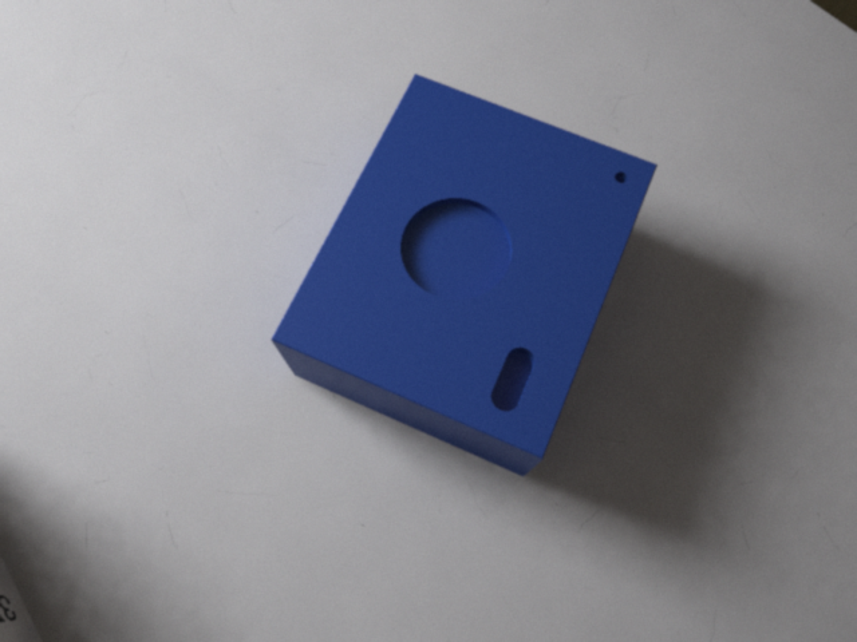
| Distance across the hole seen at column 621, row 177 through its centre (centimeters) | 0.5 |
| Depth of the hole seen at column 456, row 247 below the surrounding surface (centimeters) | 0.4 |
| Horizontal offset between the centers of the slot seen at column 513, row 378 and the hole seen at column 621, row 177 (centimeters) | 8.9 |
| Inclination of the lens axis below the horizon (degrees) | 71 |
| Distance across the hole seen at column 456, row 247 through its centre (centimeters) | 4.0 |
